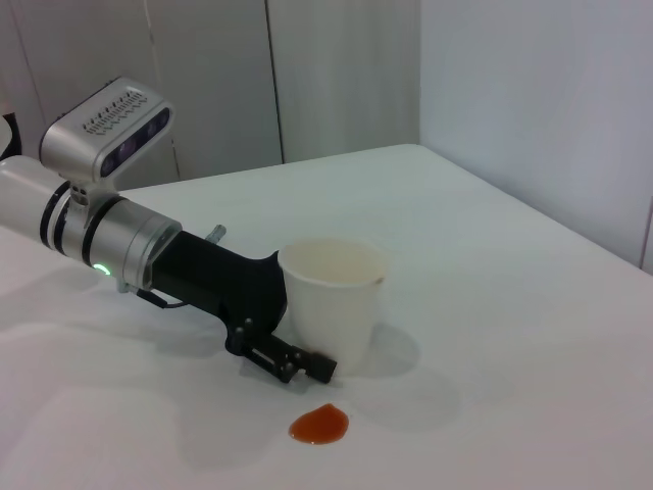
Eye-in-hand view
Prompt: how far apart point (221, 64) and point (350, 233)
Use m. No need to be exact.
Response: roughly 0.95 metres

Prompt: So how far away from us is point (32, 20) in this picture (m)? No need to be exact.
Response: Close to 1.38 metres.

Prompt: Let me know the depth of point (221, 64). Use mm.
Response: Maybe 1472 millimetres.

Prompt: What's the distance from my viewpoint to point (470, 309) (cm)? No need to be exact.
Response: 53 centimetres or so.

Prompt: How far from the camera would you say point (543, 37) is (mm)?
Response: 650 millimetres, roughly.

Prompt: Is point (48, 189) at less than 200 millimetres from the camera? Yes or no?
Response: no

